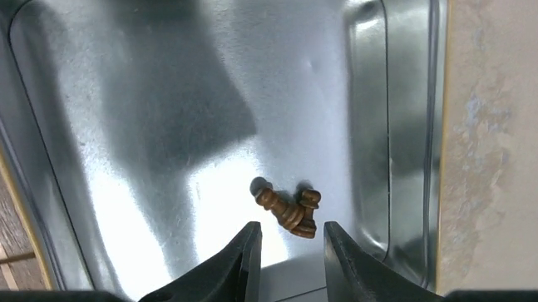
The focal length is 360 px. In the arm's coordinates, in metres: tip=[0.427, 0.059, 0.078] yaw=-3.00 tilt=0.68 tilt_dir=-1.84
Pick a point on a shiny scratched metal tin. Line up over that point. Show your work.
Shiny scratched metal tin: pixel (168, 93)
Spot straight below the gripper: (262, 192)
Gap right in the picture ≈ -0.044 m
Gap up in the picture ≈ 0.053 m
Picture right, in the arm's axes = (cos(yaw), sin(yaw)) = (cos(-3.00), sin(-3.00)) = (-0.990, -0.141)
Picture up, in the arm's axes = (-sin(yaw), cos(yaw)) = (0.141, -0.990)
Move = gap right × picture right + gap up × picture up = -0.044 × (-0.990, -0.141) + 0.053 × (0.141, -0.990) = (0.051, -0.046) m
Target = tip + move = (0.427, 0.059) + (0.051, -0.046) = (0.478, 0.013) m
Distance to move = √(0.051² + (-0.046)²) = 0.069 m
Lined up before the move (within 0.02 m)? 0.069 ≥ 0.02, so no
